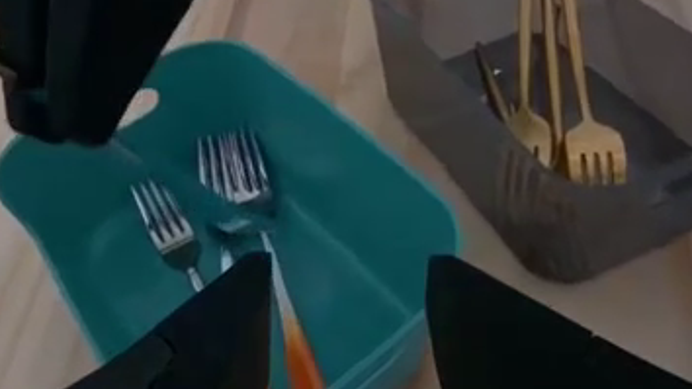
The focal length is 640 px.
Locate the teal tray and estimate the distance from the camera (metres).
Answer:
(378, 216), 0.301 metres

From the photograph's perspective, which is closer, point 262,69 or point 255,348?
point 255,348

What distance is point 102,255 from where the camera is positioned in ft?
1.140

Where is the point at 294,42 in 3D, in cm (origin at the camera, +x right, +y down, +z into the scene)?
(-3.9, -11.2, 46.2)

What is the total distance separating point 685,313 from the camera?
0.978 feet

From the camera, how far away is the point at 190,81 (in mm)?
351

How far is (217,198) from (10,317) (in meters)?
0.128

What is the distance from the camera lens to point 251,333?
3.12 inches

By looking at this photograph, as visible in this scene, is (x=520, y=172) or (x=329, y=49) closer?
(x=520, y=172)

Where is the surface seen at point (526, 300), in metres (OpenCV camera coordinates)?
(0.025, 0.014, 0.089)

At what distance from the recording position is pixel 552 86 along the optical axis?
0.350 meters

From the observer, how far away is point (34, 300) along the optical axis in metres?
0.335

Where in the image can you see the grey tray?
[691,116]

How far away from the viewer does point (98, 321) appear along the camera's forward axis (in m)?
0.303

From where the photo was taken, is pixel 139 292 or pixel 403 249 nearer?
pixel 403 249

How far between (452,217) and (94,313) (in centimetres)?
18.7

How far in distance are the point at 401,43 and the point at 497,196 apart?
96 millimetres

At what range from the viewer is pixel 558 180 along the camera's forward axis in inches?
10.06

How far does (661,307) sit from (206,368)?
0.939ft
